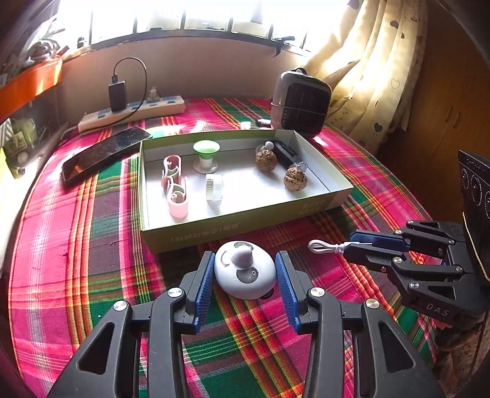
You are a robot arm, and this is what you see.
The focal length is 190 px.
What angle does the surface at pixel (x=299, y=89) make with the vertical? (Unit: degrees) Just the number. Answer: 6
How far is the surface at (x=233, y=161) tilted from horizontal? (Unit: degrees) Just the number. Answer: 2
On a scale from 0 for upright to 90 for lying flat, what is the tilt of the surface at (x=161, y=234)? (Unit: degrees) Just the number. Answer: 2
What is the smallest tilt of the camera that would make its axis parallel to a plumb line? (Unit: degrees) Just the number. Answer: 46
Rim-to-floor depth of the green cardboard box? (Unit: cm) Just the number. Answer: 4
